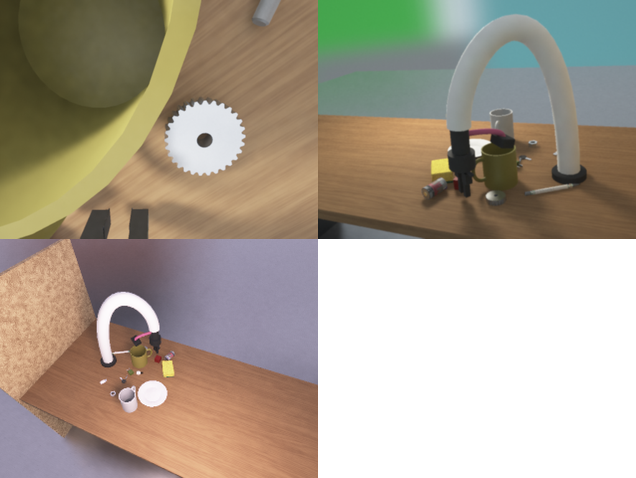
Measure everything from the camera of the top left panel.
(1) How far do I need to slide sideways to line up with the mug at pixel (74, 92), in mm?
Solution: left 27
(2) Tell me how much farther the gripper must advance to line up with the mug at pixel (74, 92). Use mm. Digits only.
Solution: 10
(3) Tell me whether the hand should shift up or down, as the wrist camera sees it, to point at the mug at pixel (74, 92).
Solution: up
